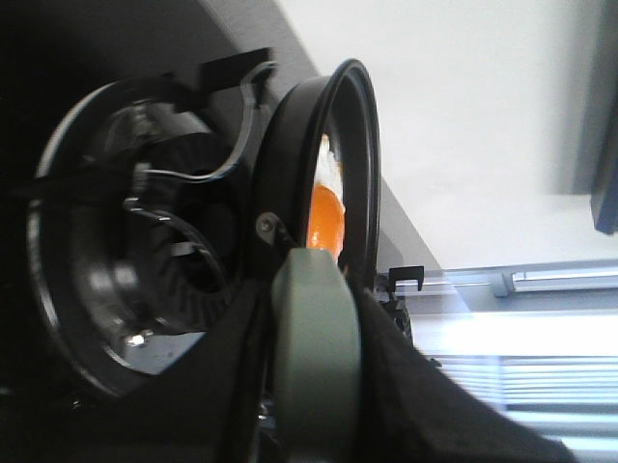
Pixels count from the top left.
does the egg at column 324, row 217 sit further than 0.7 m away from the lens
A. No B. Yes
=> A.
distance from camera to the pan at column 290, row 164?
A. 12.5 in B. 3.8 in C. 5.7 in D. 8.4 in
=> D.
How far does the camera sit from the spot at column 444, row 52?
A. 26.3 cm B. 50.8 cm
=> B.
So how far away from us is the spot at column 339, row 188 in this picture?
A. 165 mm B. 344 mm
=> B.
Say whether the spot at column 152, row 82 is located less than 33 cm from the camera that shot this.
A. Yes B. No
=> A.
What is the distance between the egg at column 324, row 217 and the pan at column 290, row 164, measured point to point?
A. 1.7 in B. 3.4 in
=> B.
